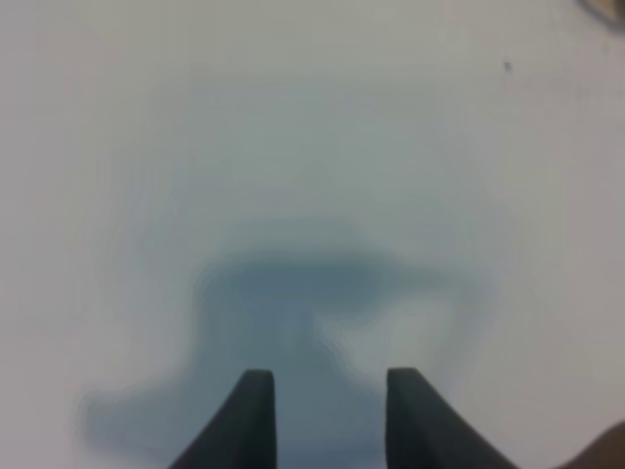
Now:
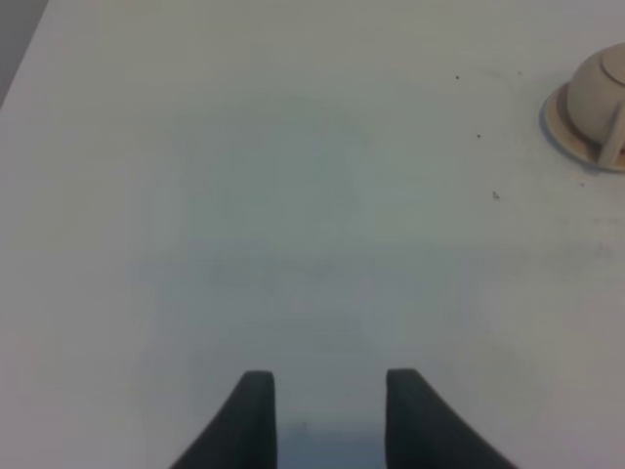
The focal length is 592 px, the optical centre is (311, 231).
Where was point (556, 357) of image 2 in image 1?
[568, 258]
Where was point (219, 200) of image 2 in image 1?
[190, 86]
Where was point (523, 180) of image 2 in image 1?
[543, 48]
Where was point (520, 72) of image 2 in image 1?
out of view
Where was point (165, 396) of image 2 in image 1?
[147, 314]
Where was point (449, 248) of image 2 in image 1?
[455, 137]
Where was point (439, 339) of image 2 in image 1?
[442, 243]
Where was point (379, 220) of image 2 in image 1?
[375, 105]
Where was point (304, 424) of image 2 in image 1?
[296, 340]
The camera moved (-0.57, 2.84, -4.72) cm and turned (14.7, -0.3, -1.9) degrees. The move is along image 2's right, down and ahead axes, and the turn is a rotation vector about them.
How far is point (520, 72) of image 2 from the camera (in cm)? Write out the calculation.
Match in image 1: out of view, so can't triangulate
Depth ≈ 52.6 cm
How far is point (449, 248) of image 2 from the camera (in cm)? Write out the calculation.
Match in image 1: (455, 137)
Lens distortion: small
With the camera's turn undone = (455, 137) rotated by (-14.7, 0.3, 1.9) degrees = (458, 295)
Disparity in y = 295 - 248 = 47 px
Pixels from centre = 295 - 231 = 64 px
Depth = (focal length * move down - pixels from centre * move ahead) / disparity = (592 * 2.84 - 64 * (-4.72)) / 47 = (1681.28 - (-302.08)) / 47 = 1983.36 / 47 = 42.2 cm
